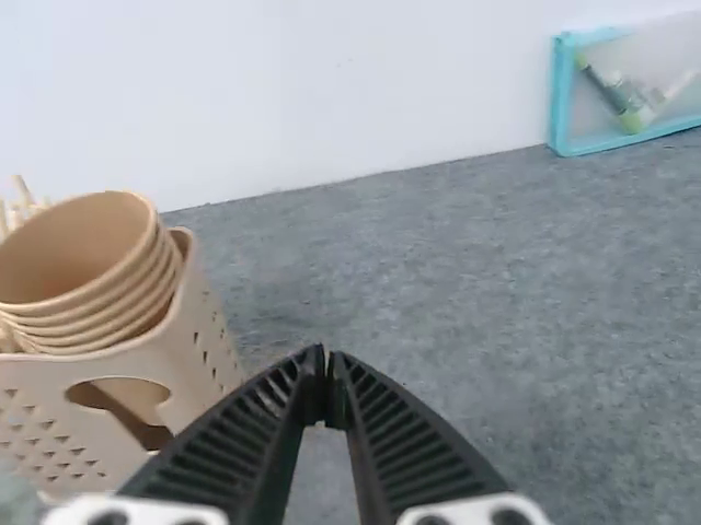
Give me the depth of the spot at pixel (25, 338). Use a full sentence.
The spot at pixel (25, 338) sits 22.3 centimetres from the camera.
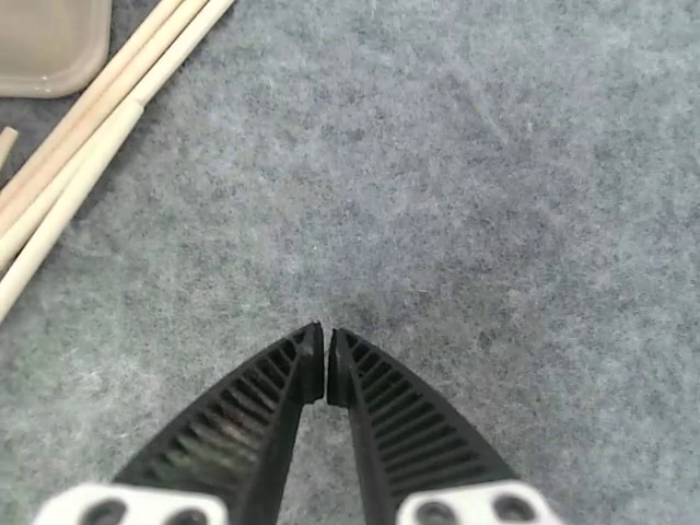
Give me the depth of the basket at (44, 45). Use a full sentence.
The basket at (44, 45) sits 15.6 centimetres from the camera.
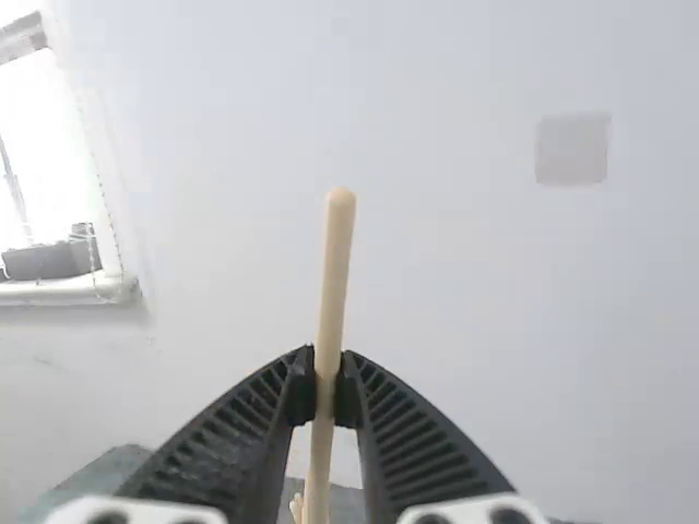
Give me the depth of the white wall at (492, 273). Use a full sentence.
The white wall at (492, 273) sits 48.4 centimetres from the camera.
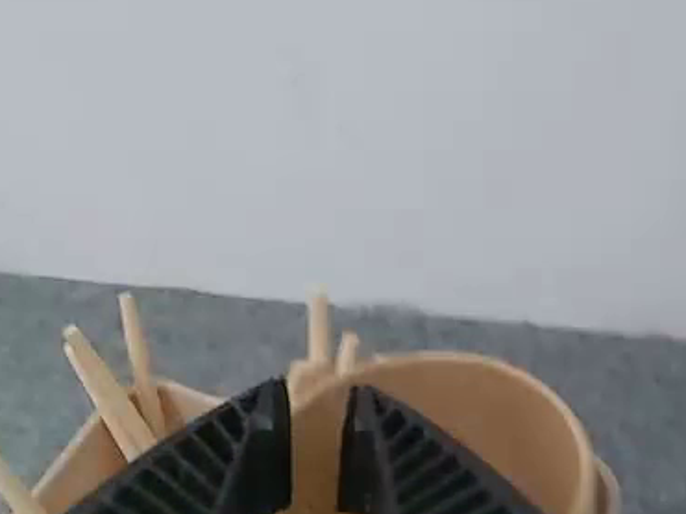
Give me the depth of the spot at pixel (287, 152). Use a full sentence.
The spot at pixel (287, 152) sits 50.1 centimetres from the camera.
